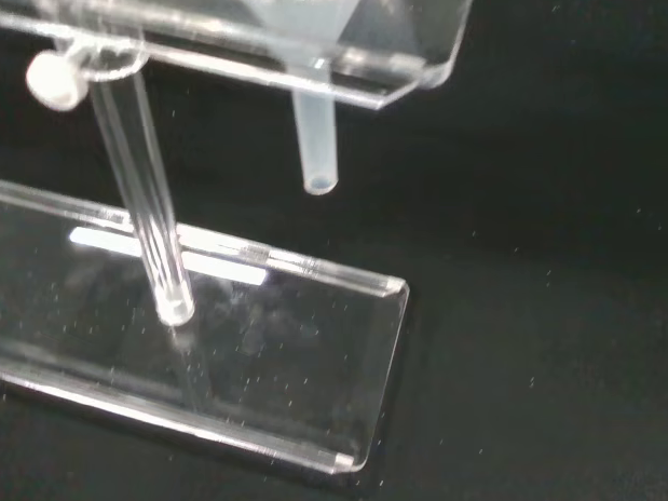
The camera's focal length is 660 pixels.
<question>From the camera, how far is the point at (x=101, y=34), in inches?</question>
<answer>Depth: 5.9 inches.</answer>
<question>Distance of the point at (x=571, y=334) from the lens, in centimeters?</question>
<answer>It's 31.1 centimeters away.</answer>
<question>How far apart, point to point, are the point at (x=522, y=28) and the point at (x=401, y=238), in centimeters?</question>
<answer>About 22.2 centimeters.</answer>
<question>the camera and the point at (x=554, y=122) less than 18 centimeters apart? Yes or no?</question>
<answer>no</answer>
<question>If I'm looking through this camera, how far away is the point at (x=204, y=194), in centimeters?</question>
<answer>Somewhere near 35.7 centimeters.</answer>
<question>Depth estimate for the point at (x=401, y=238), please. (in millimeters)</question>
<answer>Its depth is about 343 millimeters.</answer>
